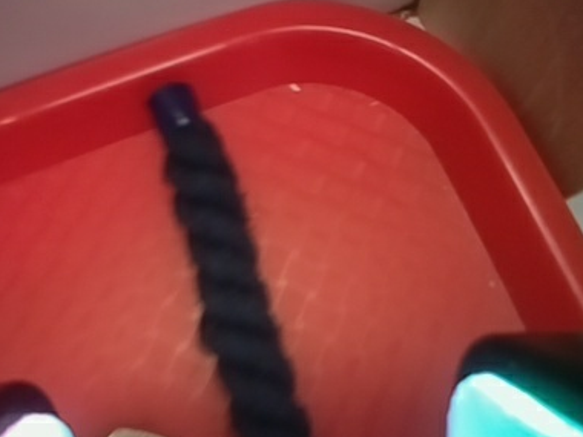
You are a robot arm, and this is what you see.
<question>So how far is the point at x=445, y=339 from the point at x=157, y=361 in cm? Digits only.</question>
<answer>7.7</answer>
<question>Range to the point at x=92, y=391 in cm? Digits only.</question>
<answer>12.9</answer>
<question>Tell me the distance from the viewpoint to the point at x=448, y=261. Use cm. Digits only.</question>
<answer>14.4</answer>
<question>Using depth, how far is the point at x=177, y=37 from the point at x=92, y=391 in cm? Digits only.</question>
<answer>9.9</answer>
